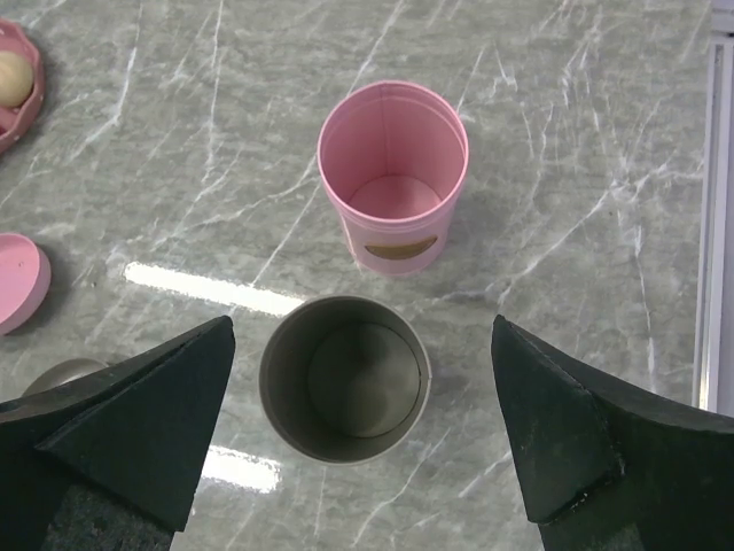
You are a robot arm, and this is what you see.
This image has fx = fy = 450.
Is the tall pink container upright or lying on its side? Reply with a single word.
Upright
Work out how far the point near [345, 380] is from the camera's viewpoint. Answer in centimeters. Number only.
41.7
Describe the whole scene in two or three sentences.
Two round, open-topped containers, one pink and one grey, stand on a grey marble-patterned surface with white veins. Parts of other items, including two pink ones and a round metallic-looking one, show along the left side, and a pale frame-like edge runs down the right. Two dark gripper fingers reach in from the lower corners.
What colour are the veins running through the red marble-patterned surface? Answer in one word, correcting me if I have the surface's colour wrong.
Grey
